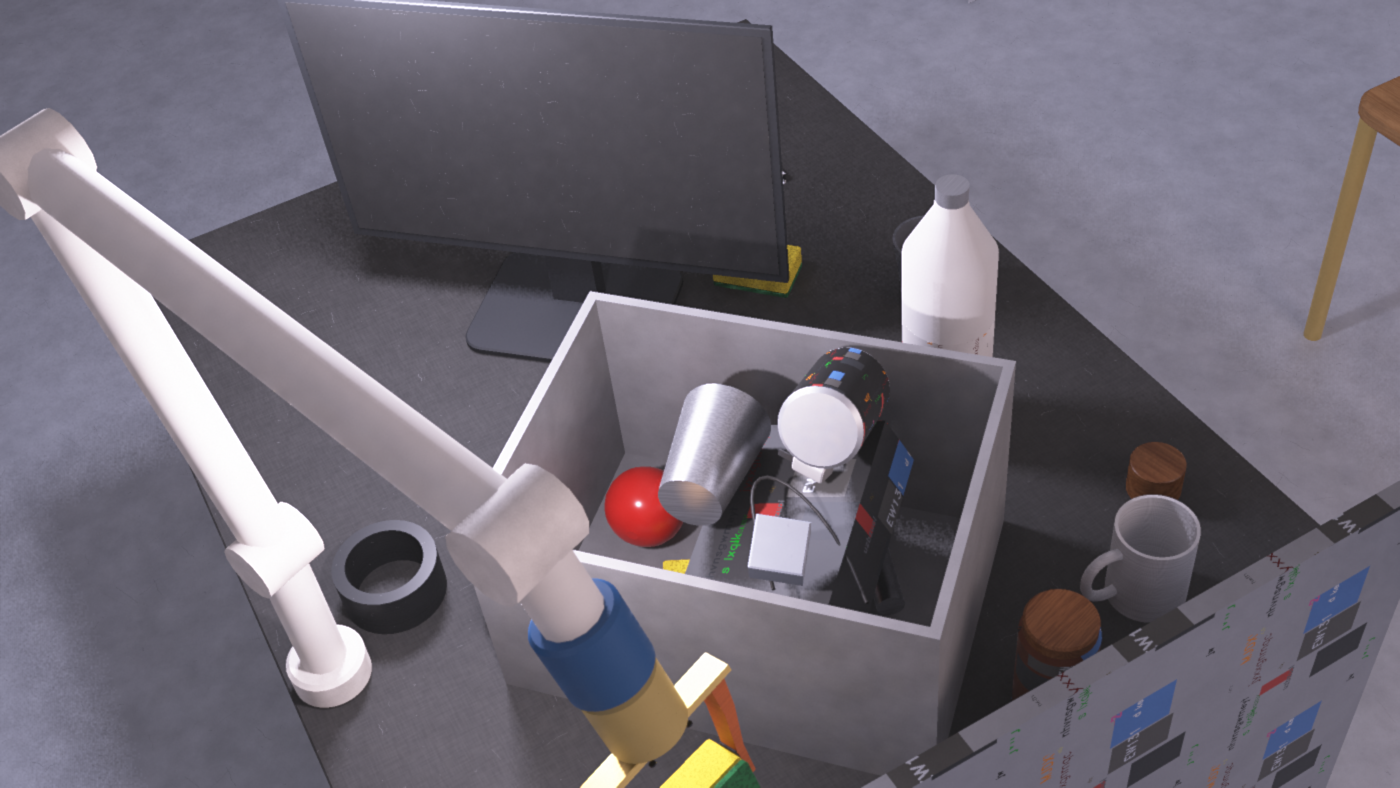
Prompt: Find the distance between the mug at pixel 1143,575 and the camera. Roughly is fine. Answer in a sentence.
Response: The camera sees the mug at pixel 1143,575 at a depth of 4 feet.

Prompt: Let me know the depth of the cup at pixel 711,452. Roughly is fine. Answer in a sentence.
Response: The picture puts the cup at pixel 711,452 at a depth of 4 feet.

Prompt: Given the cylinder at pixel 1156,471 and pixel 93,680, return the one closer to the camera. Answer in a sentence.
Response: Weighing the cylinder at pixel 1156,471 against pixel 93,680 for camera distance, the nearer is the cylinder at pixel 1156,471.

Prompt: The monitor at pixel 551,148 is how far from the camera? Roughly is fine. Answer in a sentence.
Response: The monitor at pixel 551,148 is at a depth of 5 feet.

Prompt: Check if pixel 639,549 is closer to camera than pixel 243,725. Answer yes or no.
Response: Yes

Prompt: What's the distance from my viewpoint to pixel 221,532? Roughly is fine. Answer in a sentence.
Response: Measured from the camera, pixel 221,532 is 5 feet away.

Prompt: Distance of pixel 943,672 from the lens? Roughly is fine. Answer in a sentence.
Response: Pixel 943,672 has a depth from the camera of 4 feet.

